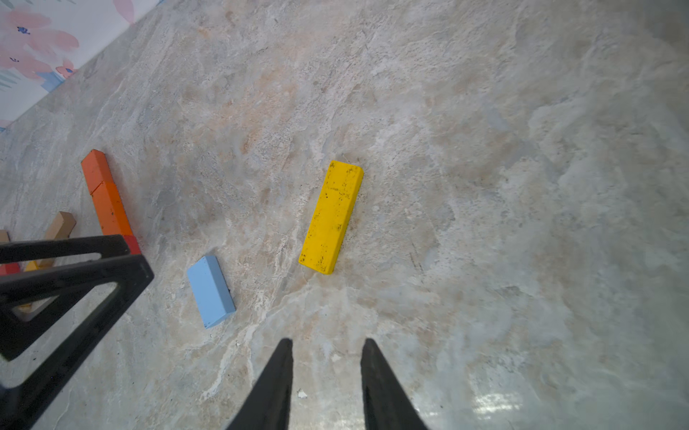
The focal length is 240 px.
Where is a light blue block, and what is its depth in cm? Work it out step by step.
Pixel: (214, 302)
Edge pixels: (200, 259), (221, 321)
Span in pixels = √((221 − 200)² + (321 − 259)²) = 65 px
True span ≈ 6.2 cm
Distance from the camera = focal length × true span / span in pixels = 240 × 6.2 / 65 = 22.9 cm
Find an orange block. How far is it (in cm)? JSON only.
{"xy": [111, 214], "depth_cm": 30.6}
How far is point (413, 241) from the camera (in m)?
0.200
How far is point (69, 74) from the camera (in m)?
0.456
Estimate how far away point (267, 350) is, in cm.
22.4
